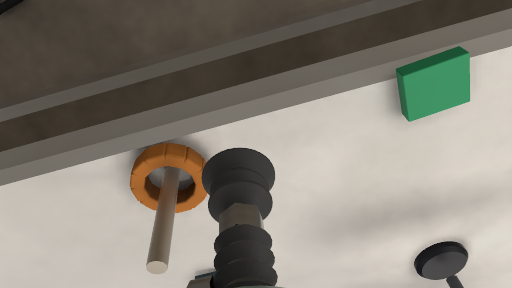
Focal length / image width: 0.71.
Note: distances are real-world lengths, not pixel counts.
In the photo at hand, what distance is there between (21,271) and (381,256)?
27.81 inches

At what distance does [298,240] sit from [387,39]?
911mm

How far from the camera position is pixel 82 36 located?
1215 millimetres

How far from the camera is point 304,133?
566mm

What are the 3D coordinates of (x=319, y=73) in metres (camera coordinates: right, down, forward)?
(0.114, -0.127, 0.658)

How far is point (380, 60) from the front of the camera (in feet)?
2.09

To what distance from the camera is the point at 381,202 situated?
668 millimetres

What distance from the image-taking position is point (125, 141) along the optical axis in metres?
0.58

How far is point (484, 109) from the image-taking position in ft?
1.87

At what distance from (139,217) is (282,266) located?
30.7cm

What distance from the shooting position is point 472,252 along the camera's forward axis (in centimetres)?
78.0

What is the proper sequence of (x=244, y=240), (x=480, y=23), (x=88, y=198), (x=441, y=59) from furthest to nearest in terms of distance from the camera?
(x=480, y=23) > (x=88, y=198) > (x=441, y=59) > (x=244, y=240)

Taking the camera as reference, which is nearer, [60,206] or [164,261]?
[164,261]

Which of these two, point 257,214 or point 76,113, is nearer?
point 257,214

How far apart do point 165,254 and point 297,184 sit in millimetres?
262

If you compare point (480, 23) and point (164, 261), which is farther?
point (480, 23)

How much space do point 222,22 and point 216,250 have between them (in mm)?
1214

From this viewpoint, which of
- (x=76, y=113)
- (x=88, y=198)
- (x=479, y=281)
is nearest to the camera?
(x=88, y=198)

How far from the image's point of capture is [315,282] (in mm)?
793

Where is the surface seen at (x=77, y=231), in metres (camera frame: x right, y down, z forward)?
(-0.314, 0.154, 0.644)

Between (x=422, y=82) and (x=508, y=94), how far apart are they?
0.541 ft

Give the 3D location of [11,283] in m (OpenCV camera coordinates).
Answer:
(-0.473, 0.270, 0.709)

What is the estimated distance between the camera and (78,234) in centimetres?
64.9
